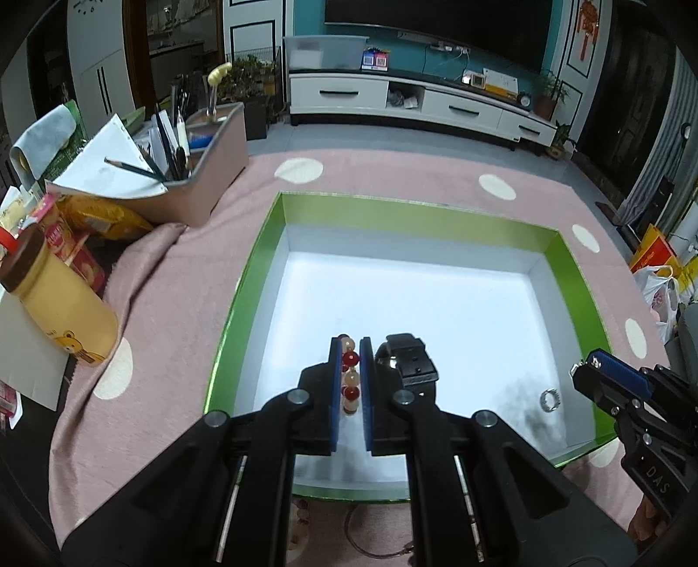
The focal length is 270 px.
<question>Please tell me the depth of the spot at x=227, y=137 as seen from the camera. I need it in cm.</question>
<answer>29.2 centimetres</answer>
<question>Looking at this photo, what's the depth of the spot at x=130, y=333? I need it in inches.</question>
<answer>7.5 inches</answer>
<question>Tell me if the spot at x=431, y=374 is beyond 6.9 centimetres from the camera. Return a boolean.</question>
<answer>true</answer>
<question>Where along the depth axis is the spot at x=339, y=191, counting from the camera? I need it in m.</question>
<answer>0.338 metres</answer>
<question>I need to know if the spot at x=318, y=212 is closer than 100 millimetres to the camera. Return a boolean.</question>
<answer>false</answer>
